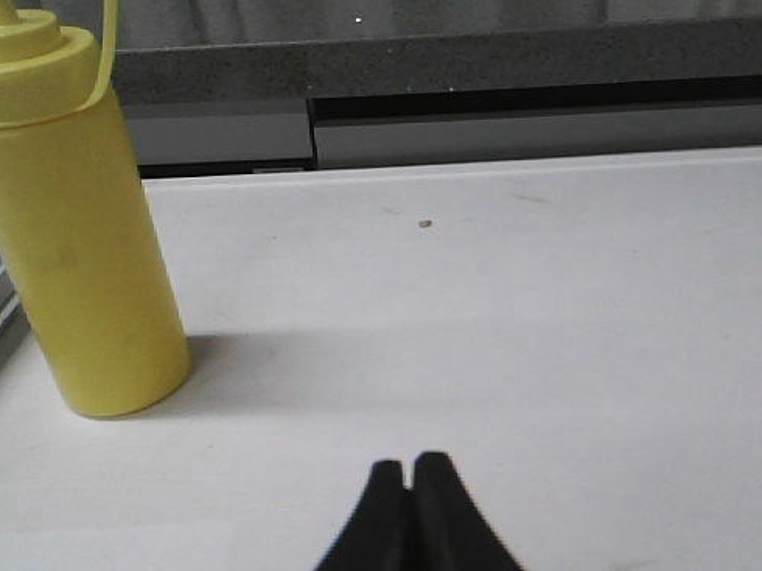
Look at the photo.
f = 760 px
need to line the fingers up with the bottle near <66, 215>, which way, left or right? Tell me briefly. Confirmed: left.
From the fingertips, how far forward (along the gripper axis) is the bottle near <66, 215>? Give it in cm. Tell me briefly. Close to 18.8 centimeters.
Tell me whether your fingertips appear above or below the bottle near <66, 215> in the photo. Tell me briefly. In the photo, the fingertips are below the bottle near <66, 215>.
